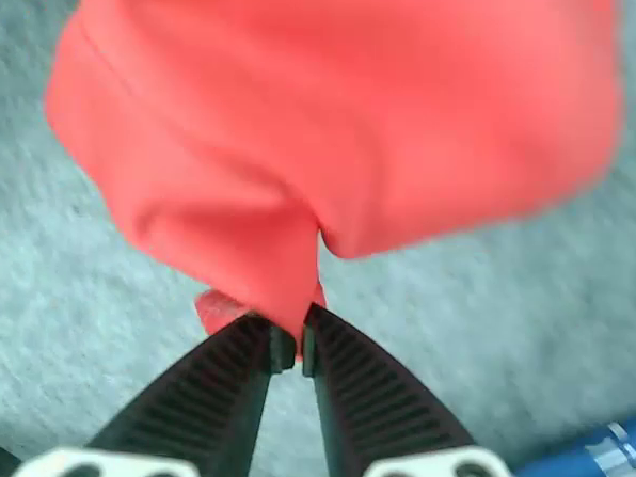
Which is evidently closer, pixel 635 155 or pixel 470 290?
pixel 635 155

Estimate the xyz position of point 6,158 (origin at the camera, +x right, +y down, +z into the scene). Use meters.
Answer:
(-0.121, -0.031, 0.191)

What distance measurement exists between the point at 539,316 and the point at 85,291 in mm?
204

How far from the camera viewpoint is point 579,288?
0.209m

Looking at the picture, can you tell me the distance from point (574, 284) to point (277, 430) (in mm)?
162

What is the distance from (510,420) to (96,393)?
210 mm

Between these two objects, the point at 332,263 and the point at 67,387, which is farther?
the point at 67,387

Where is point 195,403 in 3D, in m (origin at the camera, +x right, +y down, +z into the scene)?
(-0.023, 0.031, 0.092)

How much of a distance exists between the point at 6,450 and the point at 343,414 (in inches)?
10.22

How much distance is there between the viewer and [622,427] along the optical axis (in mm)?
234

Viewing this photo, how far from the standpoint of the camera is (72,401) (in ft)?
0.816

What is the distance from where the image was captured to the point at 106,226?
0.665 feet

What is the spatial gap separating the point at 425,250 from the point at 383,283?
24 mm

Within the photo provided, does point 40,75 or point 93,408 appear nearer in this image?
point 40,75

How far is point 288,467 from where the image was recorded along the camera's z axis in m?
0.265

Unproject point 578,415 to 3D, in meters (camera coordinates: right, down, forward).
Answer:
(0.132, 0.090, 0.242)

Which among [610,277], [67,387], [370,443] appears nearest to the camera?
[370,443]

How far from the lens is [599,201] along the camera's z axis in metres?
0.190

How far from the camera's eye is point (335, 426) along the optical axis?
0.295ft

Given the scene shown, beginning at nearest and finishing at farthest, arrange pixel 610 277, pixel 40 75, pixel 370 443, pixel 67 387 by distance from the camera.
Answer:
1. pixel 370 443
2. pixel 40 75
3. pixel 610 277
4. pixel 67 387

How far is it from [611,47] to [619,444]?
17.9 cm

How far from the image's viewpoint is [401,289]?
0.694ft

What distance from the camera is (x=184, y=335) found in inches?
8.97
